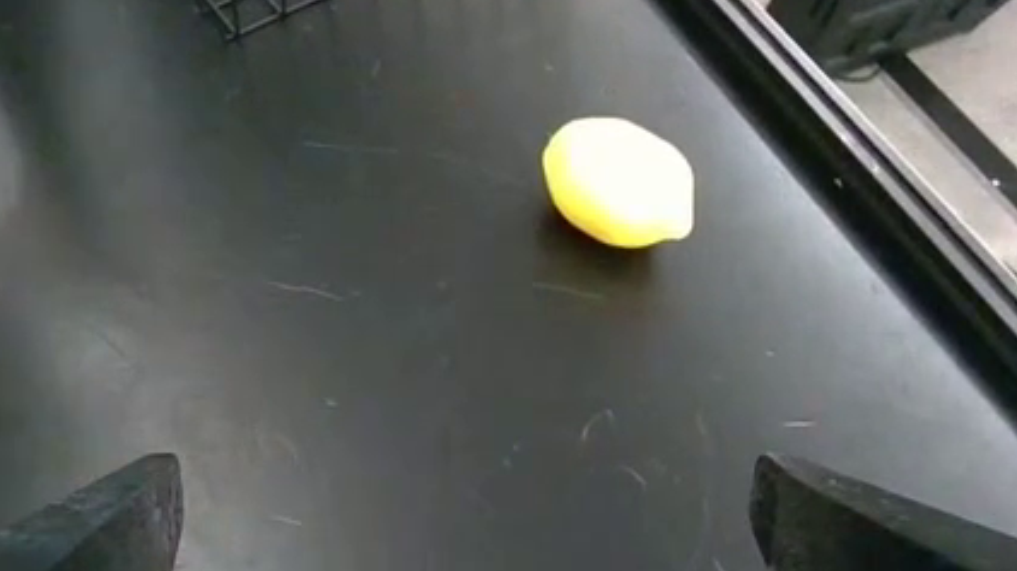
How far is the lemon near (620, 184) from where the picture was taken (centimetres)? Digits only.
32.7

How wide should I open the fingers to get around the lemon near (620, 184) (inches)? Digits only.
2.4

